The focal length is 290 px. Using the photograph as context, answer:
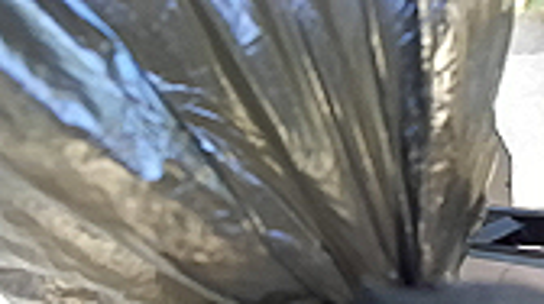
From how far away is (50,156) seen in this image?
0.085 m

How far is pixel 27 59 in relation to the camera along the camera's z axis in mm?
76

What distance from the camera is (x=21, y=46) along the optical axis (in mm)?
75

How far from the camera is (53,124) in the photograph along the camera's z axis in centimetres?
8.2

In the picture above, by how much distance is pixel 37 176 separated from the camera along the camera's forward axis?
3.42 inches

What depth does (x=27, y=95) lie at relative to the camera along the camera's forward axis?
78 millimetres

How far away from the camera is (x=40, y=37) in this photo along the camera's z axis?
7.6 cm

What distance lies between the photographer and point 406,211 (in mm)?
128

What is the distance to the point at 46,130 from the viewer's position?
8.2 cm
